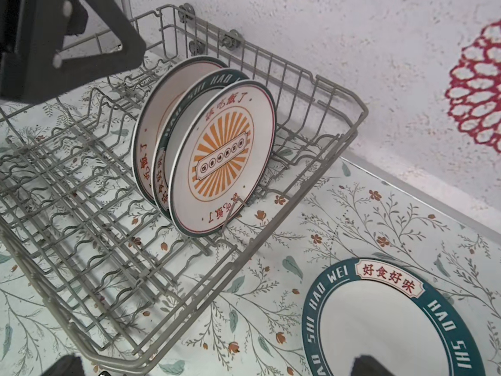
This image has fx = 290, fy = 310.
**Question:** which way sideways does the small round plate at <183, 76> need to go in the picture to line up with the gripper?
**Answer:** Right

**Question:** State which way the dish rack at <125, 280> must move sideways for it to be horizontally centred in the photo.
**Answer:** Right

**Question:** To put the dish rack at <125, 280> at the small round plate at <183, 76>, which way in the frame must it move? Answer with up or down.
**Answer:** Up

